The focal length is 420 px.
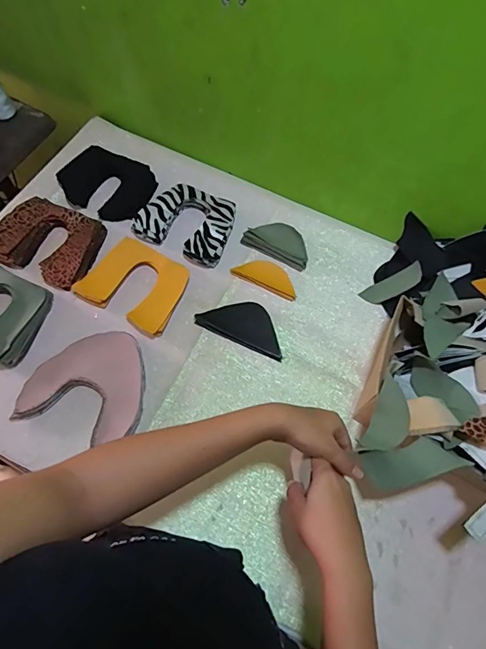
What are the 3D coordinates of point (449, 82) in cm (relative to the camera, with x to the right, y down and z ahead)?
(24.6, -28.7, 50.0)

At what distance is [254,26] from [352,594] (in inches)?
26.14

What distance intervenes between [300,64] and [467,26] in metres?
0.207

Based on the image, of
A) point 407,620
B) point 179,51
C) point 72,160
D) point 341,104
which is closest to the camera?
point 407,620

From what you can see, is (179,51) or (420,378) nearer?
(420,378)

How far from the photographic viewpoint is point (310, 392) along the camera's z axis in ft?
2.065

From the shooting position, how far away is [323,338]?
2.172 ft

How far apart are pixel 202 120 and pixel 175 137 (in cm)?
10.8

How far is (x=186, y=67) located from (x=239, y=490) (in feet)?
2.136

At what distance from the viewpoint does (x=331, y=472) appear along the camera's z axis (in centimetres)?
42.9

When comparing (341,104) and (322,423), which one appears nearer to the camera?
(322,423)

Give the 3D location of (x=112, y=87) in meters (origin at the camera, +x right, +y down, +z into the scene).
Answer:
(-0.251, -0.454, 0.805)

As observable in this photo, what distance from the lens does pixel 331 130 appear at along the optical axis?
2.064 ft

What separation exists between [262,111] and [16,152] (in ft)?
1.717

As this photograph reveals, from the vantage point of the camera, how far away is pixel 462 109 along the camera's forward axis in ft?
1.707

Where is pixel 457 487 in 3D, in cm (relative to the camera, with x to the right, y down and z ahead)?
(29.8, 22.7, 58.0)

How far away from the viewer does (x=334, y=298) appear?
2.272 ft

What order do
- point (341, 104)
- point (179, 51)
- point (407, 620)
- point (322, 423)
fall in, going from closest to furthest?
point (322, 423)
point (407, 620)
point (341, 104)
point (179, 51)

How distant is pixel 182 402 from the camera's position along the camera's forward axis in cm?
60.9

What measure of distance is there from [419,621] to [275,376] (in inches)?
13.77

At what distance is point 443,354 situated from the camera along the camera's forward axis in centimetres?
56.3

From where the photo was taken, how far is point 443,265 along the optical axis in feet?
2.222

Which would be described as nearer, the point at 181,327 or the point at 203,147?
the point at 181,327
